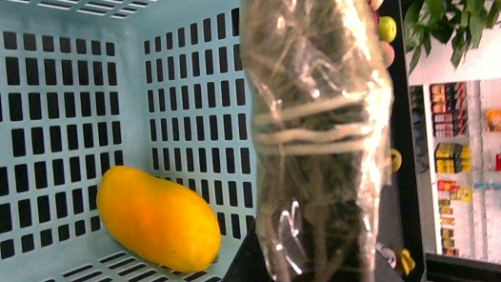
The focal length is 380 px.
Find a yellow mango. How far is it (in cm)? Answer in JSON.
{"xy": [158, 219], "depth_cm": 30.5}
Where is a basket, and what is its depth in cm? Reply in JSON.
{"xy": [40, 79], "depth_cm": 30.9}
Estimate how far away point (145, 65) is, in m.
0.38
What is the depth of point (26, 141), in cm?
30.2
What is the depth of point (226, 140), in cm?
33.2
